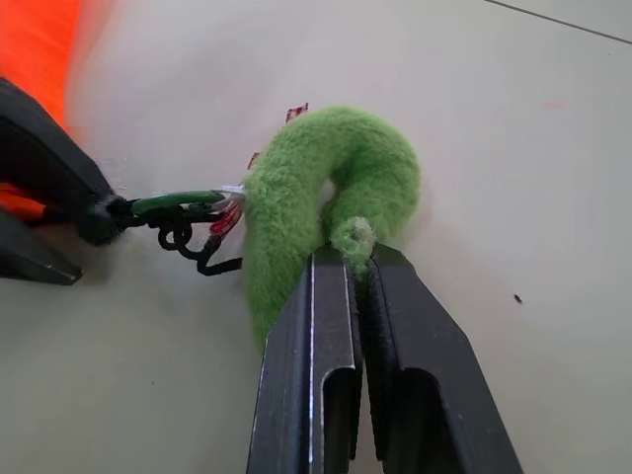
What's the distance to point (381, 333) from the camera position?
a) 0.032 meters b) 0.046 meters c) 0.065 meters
c
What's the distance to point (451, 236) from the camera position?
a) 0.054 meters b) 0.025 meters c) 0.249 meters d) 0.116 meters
d
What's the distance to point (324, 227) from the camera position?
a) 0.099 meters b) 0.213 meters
a
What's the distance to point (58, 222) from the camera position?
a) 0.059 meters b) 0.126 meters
b
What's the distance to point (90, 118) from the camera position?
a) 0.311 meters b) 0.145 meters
b
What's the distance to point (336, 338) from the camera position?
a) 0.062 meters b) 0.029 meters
a
